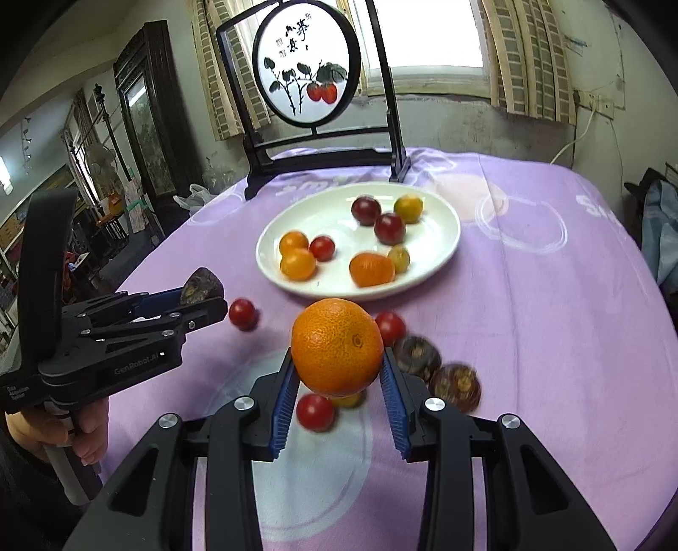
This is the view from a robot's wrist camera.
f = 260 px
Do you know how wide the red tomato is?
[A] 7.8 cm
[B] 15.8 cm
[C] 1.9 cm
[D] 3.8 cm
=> [D]
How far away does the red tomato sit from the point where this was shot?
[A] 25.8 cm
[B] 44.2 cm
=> [A]
